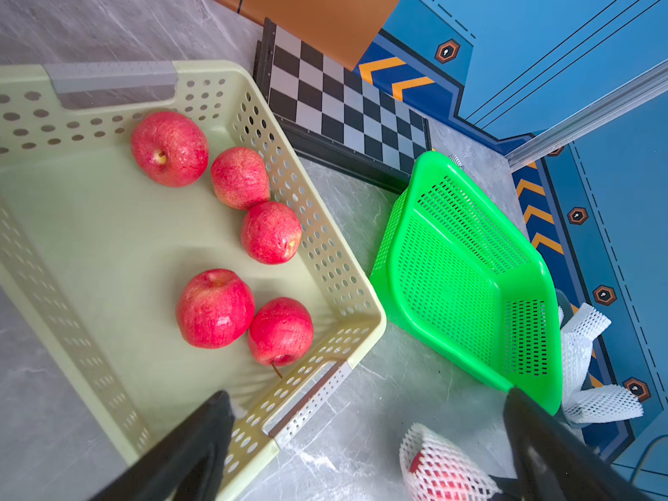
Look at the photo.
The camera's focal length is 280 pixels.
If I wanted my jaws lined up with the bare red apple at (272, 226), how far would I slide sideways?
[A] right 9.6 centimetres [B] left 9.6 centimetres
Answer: B
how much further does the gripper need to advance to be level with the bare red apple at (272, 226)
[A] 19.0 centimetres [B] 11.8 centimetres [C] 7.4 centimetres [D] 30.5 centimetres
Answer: A
